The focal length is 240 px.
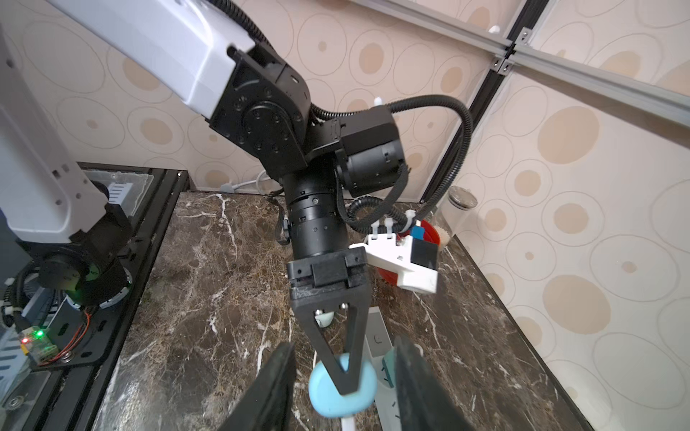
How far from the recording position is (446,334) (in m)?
0.47

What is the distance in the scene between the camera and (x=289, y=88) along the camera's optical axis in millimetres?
182

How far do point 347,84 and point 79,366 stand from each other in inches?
24.75

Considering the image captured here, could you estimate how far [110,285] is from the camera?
1.117 feet

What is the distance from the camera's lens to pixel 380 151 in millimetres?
212

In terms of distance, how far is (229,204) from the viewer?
564 millimetres

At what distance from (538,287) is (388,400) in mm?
429

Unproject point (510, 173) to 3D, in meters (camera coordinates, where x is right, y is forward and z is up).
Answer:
(0.413, 0.597, 0.093)

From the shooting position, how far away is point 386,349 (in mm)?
388

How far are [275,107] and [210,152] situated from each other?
50.8 cm

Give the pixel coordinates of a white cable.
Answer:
(349, 423)

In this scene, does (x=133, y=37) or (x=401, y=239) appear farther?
(x=401, y=239)

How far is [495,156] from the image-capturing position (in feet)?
2.08

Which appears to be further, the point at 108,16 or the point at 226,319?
the point at 226,319

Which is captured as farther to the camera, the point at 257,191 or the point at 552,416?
the point at 257,191

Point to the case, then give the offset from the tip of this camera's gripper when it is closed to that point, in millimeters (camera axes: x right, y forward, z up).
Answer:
[325,399], offset (-16, 98, -88)

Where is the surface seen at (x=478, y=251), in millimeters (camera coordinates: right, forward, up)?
(374, 673, -96)

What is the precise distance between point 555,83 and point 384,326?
57.9 cm

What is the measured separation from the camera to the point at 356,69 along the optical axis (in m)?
0.55
